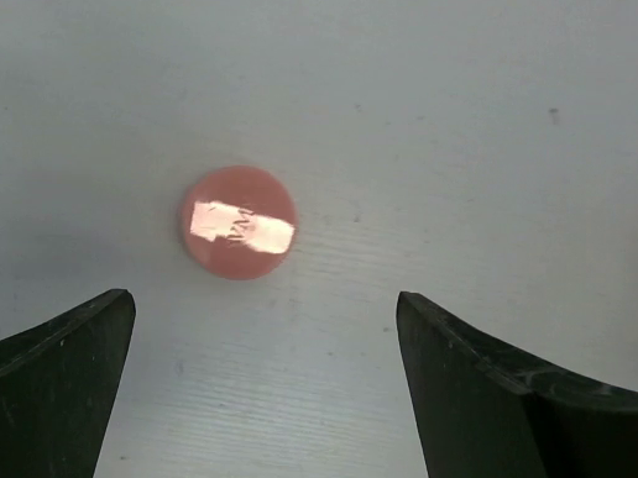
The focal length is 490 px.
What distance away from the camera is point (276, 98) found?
23.4 centimetres

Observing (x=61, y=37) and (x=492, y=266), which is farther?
(x=492, y=266)

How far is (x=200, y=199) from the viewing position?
21.1 centimetres

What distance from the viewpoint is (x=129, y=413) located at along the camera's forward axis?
0.723 feet

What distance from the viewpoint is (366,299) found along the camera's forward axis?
25.3cm

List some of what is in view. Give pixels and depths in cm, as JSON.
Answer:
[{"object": "small pink round jar", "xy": [238, 222], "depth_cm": 21.6}]

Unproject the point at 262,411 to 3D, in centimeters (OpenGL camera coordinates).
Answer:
(-2.8, -8.7, -24.0)

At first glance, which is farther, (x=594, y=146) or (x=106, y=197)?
(x=594, y=146)

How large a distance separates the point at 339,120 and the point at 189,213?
3.49 inches

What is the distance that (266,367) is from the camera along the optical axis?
23.9cm

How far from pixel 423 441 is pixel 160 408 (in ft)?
0.475

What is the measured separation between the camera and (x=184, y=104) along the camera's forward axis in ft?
0.726

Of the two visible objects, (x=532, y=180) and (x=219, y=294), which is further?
(x=532, y=180)

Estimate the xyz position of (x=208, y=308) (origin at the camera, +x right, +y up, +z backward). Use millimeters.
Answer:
(-53, -33, -229)

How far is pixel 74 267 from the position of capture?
21.0cm

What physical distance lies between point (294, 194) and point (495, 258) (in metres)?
0.119

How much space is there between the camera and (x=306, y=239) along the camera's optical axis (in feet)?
0.794

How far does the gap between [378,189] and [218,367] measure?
120 millimetres
